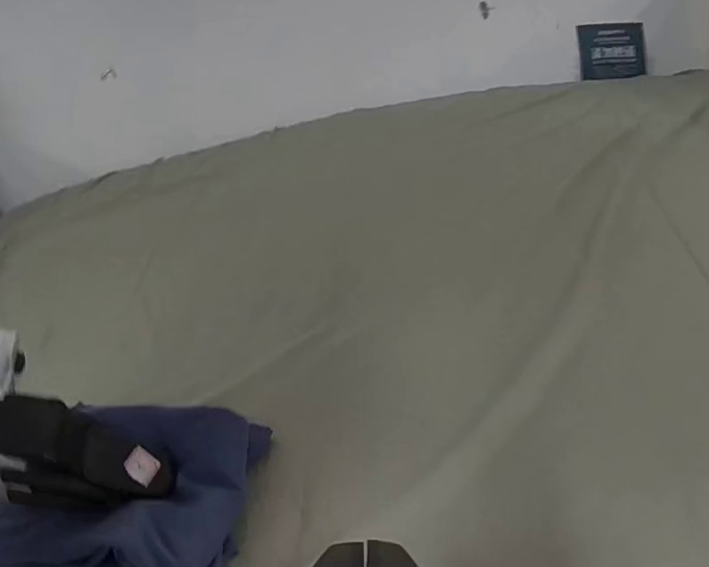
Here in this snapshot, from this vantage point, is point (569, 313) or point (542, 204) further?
point (542, 204)

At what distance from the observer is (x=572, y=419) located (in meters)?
0.304

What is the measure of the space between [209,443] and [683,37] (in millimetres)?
1407

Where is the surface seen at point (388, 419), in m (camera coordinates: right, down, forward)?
(0.024, 0.095, 0.343)

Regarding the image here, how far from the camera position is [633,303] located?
0.380 m

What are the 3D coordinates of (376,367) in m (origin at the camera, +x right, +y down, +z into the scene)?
(0.017, 0.066, 0.391)

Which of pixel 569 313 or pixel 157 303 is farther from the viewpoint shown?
pixel 157 303

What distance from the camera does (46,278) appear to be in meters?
0.735

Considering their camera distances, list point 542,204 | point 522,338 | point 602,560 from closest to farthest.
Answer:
point 602,560
point 522,338
point 542,204

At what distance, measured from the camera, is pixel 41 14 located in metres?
1.145

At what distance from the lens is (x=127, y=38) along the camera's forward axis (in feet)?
3.902

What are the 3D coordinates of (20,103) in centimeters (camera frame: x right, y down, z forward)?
(-102.5, -57.7, 129.2)

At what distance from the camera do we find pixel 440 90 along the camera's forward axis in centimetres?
121.4

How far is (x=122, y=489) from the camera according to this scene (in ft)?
0.866

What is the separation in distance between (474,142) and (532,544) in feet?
2.125

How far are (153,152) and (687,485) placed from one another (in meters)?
1.451

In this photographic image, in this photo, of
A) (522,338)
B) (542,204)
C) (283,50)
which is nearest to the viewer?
(522,338)

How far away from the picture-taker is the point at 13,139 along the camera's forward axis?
135.6 centimetres

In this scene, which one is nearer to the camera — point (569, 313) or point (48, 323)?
point (569, 313)

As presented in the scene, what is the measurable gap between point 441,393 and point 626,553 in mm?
169

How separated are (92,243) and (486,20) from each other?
3.291ft

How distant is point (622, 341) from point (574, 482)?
13.3cm

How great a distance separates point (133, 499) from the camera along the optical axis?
0.268 metres
